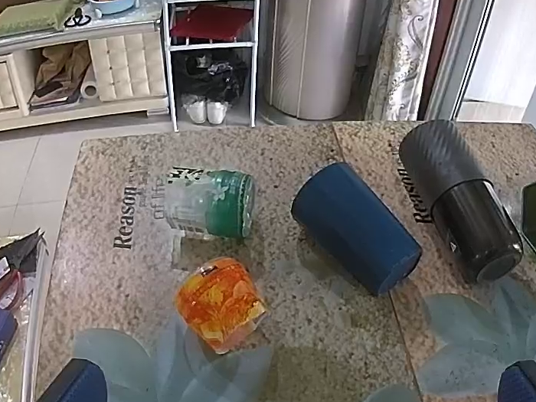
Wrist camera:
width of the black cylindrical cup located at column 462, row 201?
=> ~7.9 cm
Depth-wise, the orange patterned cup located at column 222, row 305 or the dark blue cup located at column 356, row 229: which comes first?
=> the orange patterned cup
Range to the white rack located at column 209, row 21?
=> ~171.8 cm
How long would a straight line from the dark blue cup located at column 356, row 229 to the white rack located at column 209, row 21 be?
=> ~159.5 cm
